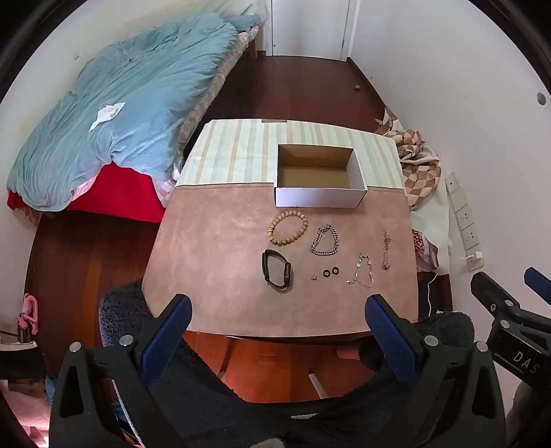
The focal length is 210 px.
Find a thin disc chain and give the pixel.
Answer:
[362,272]

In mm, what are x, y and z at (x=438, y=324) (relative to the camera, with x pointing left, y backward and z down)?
(-334, -312, 187)

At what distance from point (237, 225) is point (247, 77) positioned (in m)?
1.75

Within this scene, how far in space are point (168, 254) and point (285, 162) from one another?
33.0cm

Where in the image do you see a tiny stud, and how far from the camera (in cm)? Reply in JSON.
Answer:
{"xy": [313, 276], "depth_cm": 37.7}

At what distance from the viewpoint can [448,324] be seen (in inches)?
11.31

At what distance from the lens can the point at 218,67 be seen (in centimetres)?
72.5

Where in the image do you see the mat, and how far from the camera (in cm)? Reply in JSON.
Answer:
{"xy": [224, 262], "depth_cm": 39.1}

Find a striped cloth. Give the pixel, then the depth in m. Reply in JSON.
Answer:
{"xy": [238, 152], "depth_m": 0.505}

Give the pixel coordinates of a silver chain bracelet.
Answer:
[325,240]

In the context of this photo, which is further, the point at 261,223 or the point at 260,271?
the point at 261,223

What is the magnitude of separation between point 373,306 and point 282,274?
0.29 metres

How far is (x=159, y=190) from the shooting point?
0.56 m

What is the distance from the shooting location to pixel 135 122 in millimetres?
393

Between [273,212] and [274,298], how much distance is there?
0.17 metres

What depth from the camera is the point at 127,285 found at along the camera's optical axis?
0.36m

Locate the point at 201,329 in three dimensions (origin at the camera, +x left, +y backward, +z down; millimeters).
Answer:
(135, -337, 172)

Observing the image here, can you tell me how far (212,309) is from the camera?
0.35 metres

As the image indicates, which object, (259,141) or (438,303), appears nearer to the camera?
(259,141)

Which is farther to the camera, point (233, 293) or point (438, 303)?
point (438, 303)

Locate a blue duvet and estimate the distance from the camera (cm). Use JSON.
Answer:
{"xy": [121, 114], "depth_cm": 37.9}

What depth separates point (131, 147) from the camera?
404mm

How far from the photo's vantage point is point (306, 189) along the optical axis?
38.0cm
